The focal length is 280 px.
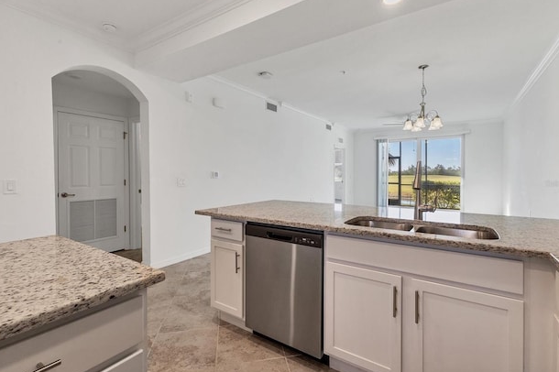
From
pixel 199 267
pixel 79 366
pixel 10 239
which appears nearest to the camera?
pixel 79 366

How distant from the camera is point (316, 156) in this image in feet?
23.1

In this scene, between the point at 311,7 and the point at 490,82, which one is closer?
the point at 311,7

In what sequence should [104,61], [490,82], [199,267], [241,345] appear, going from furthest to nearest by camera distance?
[490,82] → [199,267] → [104,61] → [241,345]

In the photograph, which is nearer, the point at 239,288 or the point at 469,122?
the point at 239,288

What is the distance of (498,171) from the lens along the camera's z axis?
7.13 meters

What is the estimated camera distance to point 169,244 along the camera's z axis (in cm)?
361

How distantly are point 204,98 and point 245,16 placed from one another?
1.99 meters

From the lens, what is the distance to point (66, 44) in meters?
2.62

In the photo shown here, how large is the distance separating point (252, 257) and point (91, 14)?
8.47 ft

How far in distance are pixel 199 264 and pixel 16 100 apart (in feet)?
8.01

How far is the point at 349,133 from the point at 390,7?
23.2ft

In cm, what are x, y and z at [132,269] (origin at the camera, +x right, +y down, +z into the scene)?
(-46, 26, 88)

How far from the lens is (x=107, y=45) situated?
2923mm

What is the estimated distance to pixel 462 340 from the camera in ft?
4.18

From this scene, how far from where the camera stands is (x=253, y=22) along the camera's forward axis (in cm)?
219

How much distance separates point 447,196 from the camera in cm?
789

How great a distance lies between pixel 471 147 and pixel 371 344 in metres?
7.78

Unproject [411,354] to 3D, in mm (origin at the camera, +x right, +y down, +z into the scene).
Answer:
(664, 847, 1401)

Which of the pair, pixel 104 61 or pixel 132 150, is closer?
pixel 104 61

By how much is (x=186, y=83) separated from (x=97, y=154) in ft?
5.69

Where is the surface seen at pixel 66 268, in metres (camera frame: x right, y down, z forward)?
(-0.67, 0.26, 0.90)

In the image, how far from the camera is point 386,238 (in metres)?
1.44
